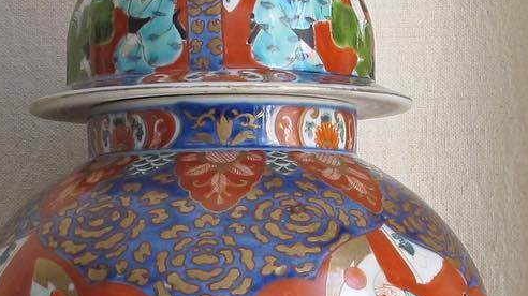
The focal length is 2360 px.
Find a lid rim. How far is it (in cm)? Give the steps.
Position in the image: (221, 91)
Opposite edges: (32, 101), (410, 98)
Size in the image = sqrt((410 - 32)^2 + (101 - 98)^2) = 378 px
Physical size ≈ 16.4 cm
Distance = focal length * physical size / size in the image = 2360 * 16.4 / 378 = 102.4 cm
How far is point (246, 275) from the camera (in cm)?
96.3
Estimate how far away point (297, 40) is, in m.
1.034
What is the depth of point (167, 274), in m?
0.965
